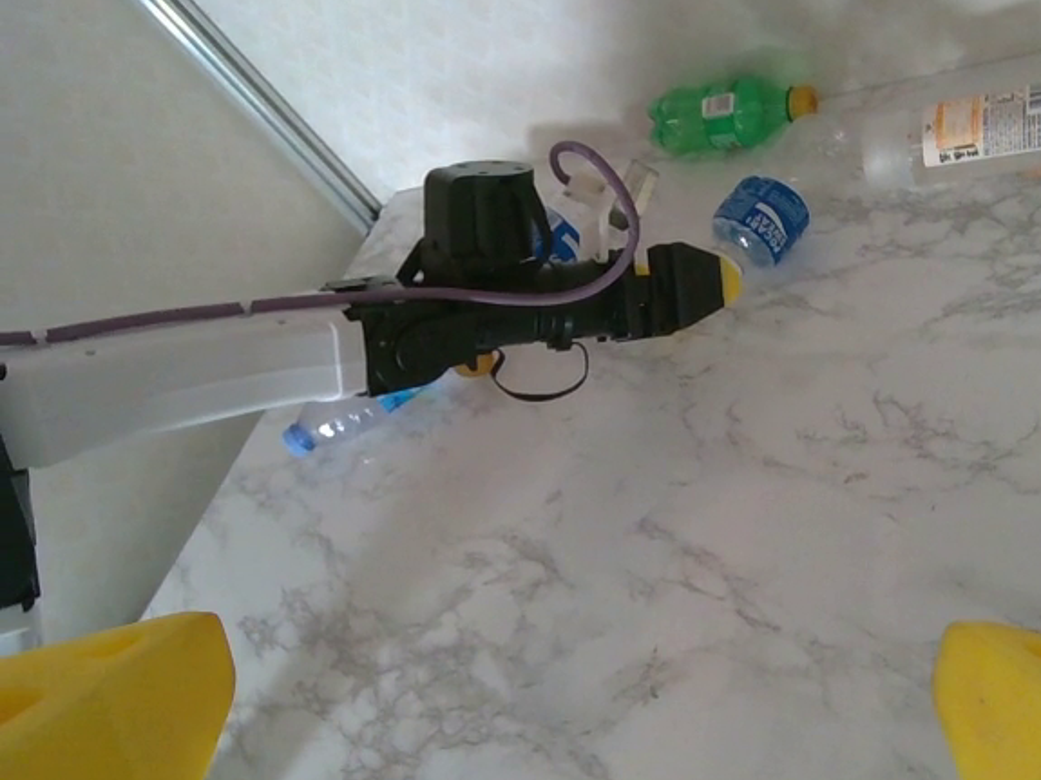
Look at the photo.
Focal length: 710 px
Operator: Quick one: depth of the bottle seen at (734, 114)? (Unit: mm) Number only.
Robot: 639
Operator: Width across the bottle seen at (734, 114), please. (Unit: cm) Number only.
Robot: 5.9
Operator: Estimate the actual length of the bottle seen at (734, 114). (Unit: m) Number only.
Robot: 0.159
